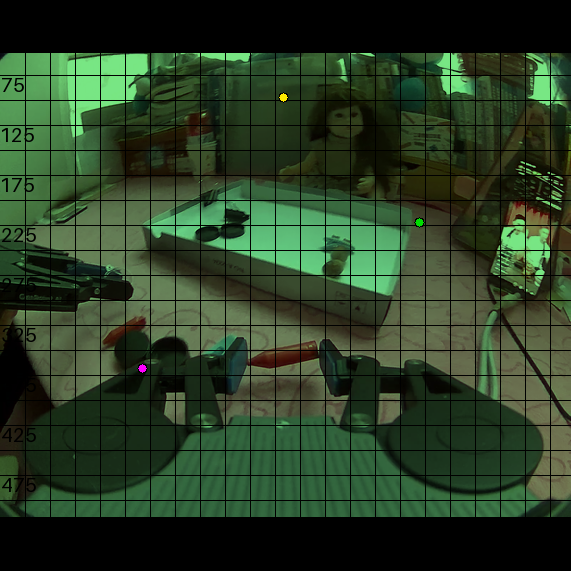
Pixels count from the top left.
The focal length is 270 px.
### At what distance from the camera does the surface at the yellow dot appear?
51.6 centimeters.

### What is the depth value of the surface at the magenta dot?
7.9 centimeters.

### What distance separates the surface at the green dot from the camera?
40.3 centimeters.

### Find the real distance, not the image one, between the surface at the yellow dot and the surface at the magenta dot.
63.6 centimeters.

